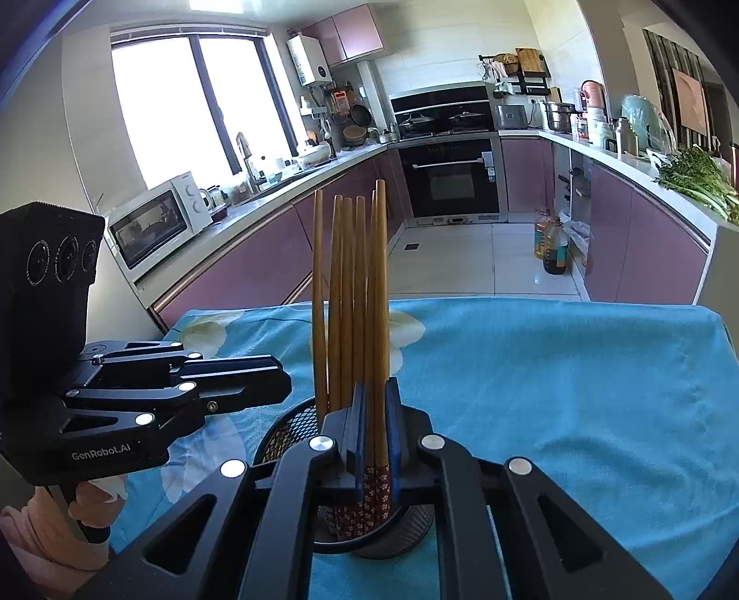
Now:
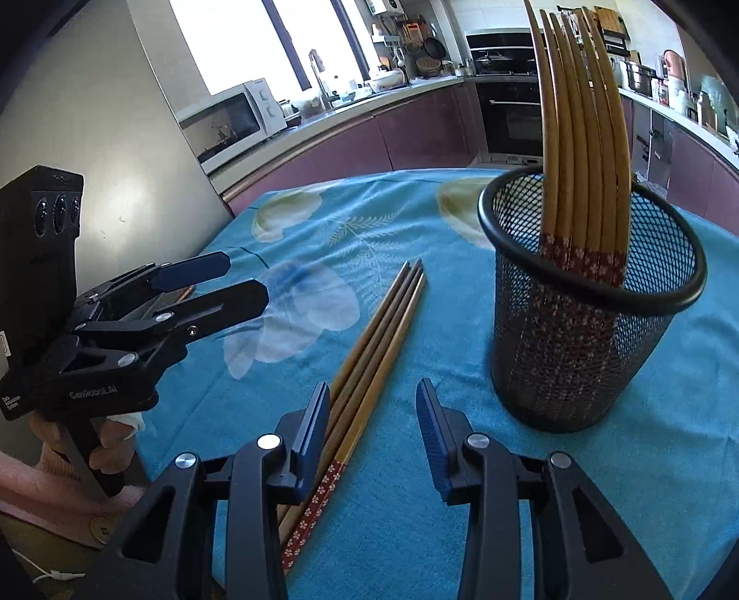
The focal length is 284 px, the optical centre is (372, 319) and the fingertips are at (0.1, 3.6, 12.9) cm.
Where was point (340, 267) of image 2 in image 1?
[234, 415]
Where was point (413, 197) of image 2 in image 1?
[292, 340]
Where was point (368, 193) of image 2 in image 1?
[260, 333]
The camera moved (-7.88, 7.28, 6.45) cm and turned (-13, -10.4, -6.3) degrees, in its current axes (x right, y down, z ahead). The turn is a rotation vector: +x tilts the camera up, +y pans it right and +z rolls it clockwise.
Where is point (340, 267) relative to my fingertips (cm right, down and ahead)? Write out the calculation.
Match in image 1: (234, 415)
Lens distortion: too large to triangulate
Depth: about 25.5 cm
Right of the camera = (x - centre x) * depth / focal length = (340 - 372) * 25.5 / 284 = -2.9 cm
Down from the camera = (y - centre y) * depth / focal length = (267 - 319) * 25.5 / 284 = -4.7 cm
Offset = (right, down, depth) - fingertips = (-2.9, -4.7, 25.5) - (0.1, 3.6, 12.9) = (-3.0, -8.3, 12.6) cm
Would the fingertips close on that exact spot? no
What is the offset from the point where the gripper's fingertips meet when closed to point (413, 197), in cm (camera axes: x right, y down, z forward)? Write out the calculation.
Match in image 1: (292, 340)
Lens distortion: too large to triangulate
Depth: about 28.9 cm
Right of the camera: about 4.5 cm
Down from the camera: about -13.3 cm
Offset = (right, down, depth) - fingertips = (4.5, -13.3, 28.9) - (0.1, 3.6, 12.9) = (4.4, -16.9, 16.0) cm
Would the fingertips close on that exact spot? no
